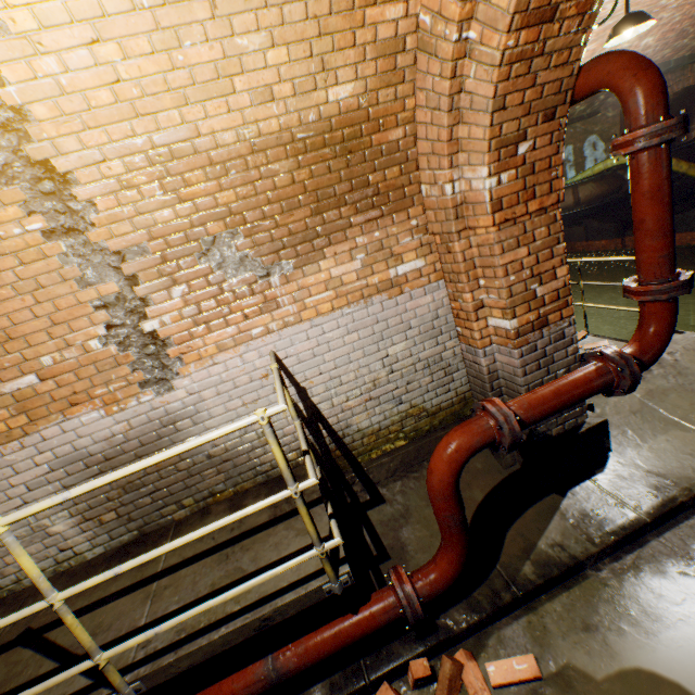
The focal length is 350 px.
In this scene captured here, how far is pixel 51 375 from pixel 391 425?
9.98 feet

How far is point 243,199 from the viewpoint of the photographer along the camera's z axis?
272 cm

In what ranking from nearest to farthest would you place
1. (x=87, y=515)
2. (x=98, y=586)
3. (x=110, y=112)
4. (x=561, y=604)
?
(x=110, y=112) → (x=561, y=604) → (x=98, y=586) → (x=87, y=515)

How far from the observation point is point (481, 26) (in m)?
2.12

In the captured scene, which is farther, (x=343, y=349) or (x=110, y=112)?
(x=343, y=349)

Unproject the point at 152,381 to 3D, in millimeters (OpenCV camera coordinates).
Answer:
(-1677, 294, 2990)

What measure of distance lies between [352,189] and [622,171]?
16.8 metres

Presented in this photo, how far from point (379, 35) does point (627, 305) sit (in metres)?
17.9

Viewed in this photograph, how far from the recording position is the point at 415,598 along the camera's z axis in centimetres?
238

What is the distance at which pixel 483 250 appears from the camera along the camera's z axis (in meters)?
2.96

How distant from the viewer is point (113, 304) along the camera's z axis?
9.00 ft

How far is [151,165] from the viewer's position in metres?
2.38

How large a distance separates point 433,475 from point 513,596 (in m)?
1.23

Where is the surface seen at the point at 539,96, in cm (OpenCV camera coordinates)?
(132, -173, 239)

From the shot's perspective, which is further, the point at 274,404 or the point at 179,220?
the point at 274,404

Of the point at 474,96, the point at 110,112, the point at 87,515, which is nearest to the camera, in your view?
the point at 110,112

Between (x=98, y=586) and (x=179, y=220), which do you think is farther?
(x=98, y=586)

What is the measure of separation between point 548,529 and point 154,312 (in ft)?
12.4

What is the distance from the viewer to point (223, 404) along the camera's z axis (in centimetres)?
320

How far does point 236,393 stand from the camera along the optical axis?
3.21 meters

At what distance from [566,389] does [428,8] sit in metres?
2.71

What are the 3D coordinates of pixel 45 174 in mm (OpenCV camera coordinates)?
(-1916, -1097, 2201)

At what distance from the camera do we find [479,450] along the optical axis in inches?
91.4
